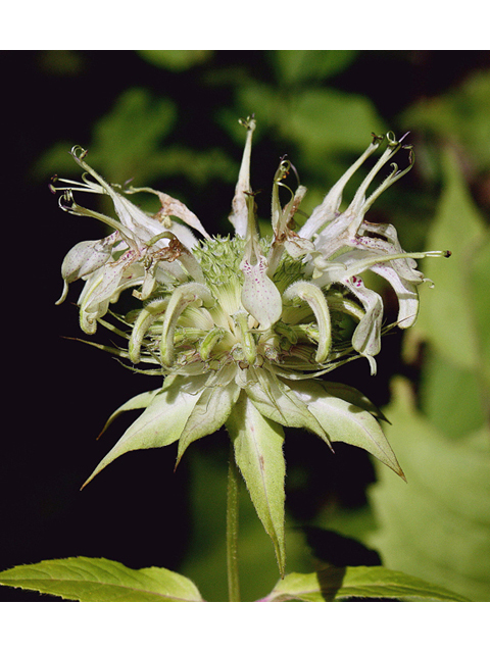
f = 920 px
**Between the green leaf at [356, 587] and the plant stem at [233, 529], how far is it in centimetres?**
2.0 cm

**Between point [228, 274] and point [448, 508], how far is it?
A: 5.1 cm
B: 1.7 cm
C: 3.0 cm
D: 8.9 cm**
A

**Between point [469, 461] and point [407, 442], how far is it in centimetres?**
1.1 cm

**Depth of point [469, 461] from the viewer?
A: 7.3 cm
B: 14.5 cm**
B

